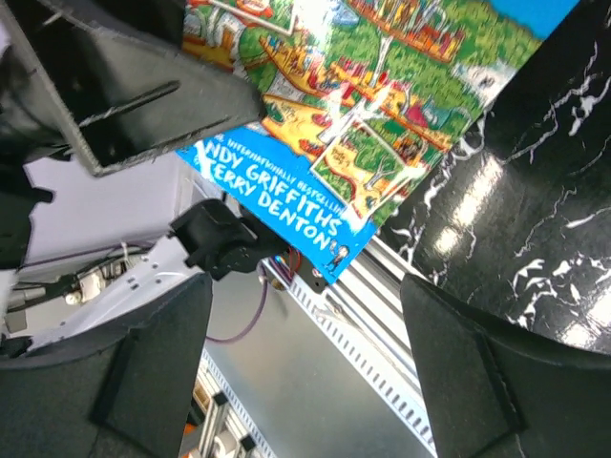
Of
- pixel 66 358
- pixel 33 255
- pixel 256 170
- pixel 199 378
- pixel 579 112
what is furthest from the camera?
pixel 199 378

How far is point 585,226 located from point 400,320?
202 millimetres

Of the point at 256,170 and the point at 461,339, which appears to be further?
the point at 256,170

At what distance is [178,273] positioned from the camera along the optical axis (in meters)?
0.403

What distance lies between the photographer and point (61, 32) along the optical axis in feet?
0.500

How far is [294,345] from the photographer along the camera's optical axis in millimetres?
571

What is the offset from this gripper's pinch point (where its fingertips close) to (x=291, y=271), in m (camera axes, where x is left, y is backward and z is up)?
(0.023, -0.380, -0.035)

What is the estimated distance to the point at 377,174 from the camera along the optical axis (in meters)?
0.172

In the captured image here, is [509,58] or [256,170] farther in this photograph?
[256,170]

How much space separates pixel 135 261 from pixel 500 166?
2.252ft

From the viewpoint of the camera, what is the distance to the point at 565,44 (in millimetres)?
259

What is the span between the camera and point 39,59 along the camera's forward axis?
153 millimetres

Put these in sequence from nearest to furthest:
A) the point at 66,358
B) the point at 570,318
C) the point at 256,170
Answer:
the point at 66,358 < the point at 256,170 < the point at 570,318

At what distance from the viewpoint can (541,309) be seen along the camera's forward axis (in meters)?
0.305

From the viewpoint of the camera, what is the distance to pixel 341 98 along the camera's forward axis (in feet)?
0.522

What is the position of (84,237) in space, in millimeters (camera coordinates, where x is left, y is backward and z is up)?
(405, -669, -7)

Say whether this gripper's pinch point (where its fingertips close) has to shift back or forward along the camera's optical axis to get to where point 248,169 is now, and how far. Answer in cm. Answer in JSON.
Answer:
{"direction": "forward", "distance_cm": 5.1}

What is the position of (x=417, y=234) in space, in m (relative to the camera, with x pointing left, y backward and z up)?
(-0.109, -0.376, -0.001)

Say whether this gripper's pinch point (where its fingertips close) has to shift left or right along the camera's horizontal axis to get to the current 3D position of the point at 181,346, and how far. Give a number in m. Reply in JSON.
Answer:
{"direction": "left", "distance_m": 0.037}

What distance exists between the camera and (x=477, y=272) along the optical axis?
1.112 ft

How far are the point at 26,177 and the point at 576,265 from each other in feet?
1.303

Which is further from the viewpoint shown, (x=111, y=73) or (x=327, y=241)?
(x=327, y=241)

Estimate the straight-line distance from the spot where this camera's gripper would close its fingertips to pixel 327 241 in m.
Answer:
0.054

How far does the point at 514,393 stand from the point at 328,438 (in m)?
0.560

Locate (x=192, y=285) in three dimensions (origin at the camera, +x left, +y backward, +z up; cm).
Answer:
(4.0, -12.8, -1.8)

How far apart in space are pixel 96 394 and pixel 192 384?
0.059m

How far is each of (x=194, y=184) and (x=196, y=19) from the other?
1.869 feet
